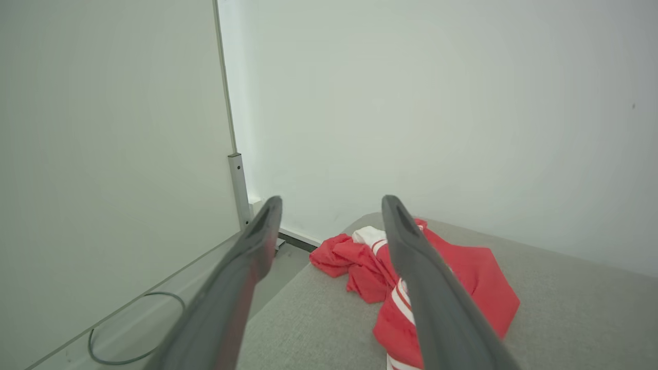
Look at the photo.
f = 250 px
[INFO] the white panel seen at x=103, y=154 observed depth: 523 mm.
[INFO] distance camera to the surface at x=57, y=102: 439 mm.
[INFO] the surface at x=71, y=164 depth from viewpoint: 478 mm.
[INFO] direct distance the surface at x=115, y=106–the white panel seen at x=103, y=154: 111 mm.
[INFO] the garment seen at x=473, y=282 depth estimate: 291 mm.
